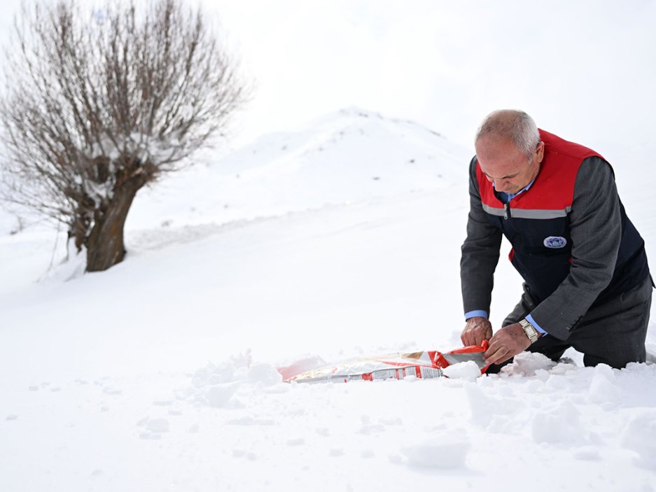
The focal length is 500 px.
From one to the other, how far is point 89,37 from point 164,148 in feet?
6.65

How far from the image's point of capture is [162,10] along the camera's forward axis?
8298 mm

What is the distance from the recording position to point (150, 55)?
809 cm

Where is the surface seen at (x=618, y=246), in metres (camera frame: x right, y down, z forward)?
(1.13, 0.00, 1.94)

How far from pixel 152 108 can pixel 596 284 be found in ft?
25.2

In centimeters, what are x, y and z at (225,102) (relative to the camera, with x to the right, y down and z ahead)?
(-187, -261, 902)

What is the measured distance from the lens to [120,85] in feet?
25.7

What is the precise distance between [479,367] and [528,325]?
0.29 metres

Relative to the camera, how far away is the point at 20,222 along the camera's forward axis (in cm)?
854

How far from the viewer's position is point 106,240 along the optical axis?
320 inches

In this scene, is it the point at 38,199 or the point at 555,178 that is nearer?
the point at 555,178

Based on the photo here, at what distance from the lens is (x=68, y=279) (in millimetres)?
8016

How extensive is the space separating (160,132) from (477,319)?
24.3ft

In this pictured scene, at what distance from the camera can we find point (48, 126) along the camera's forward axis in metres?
7.78

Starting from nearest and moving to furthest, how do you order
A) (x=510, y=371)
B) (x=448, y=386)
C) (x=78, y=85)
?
(x=448, y=386), (x=510, y=371), (x=78, y=85)

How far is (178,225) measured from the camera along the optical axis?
11.8 m

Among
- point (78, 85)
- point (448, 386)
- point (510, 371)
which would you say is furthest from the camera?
point (78, 85)

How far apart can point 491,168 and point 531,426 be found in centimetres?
100

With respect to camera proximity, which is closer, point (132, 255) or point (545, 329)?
point (545, 329)

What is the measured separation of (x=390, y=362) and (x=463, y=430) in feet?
3.14

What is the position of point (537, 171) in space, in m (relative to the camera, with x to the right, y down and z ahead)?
(0.83, -0.29, 1.97)

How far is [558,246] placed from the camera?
82.1 inches

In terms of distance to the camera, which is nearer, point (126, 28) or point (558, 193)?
point (558, 193)
